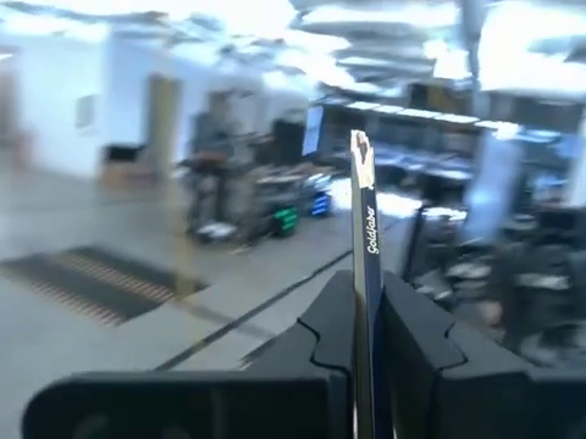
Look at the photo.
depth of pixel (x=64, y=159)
5.62 metres
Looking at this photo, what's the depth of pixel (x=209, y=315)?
3.07 metres
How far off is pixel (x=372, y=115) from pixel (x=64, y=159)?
4.18 metres
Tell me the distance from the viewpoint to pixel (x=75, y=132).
5.52 metres
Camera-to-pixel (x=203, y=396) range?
0.04 metres
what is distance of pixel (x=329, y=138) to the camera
5.23 metres
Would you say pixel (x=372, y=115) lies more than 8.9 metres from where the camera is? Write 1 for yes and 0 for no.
0
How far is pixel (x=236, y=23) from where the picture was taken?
5.07 metres
